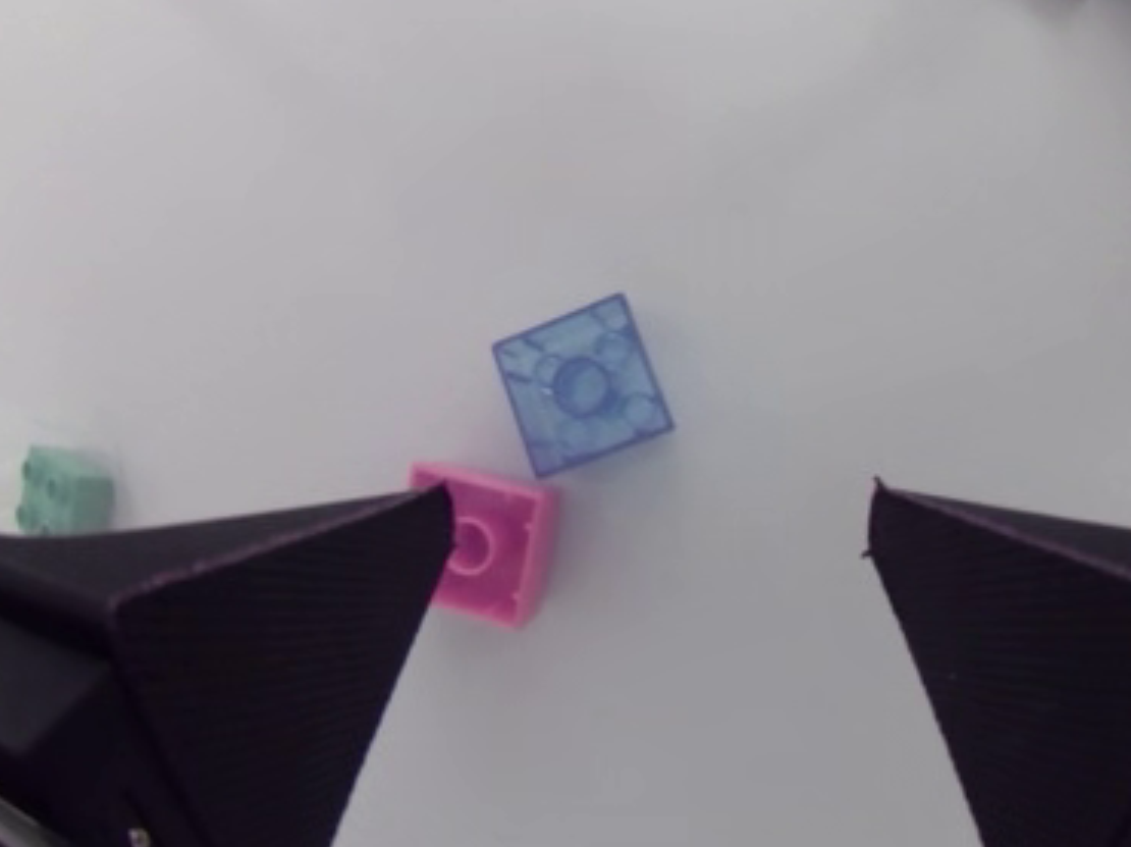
> depth of the pink duplo brick at 508,512
I need it in inches.
5.7
> Does the blue brick at 588,405 measure wider than 3 inches across? (Y/N)
N
